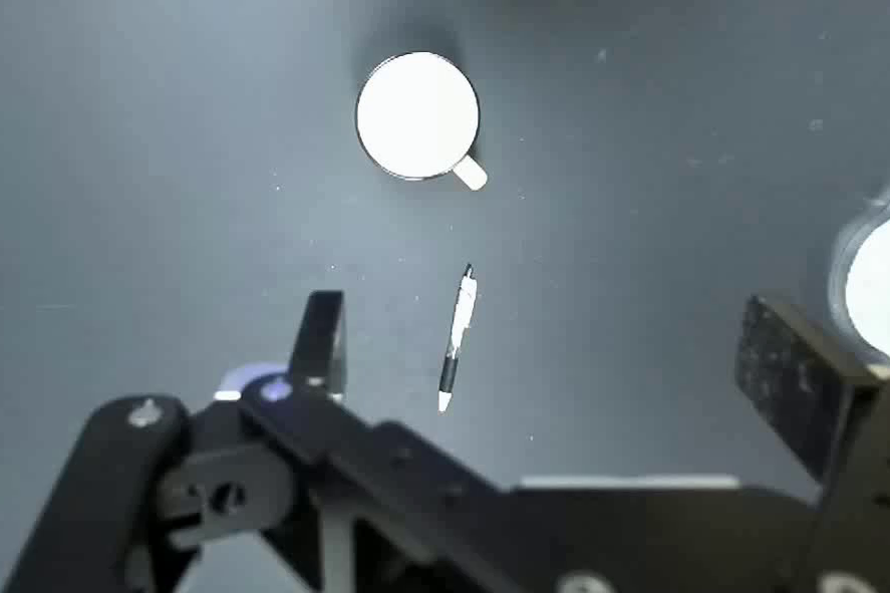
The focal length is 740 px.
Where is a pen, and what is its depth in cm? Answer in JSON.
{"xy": [466, 300], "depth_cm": 67.5}
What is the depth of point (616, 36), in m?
0.641
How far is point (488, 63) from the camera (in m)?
0.637
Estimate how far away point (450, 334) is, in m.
0.683
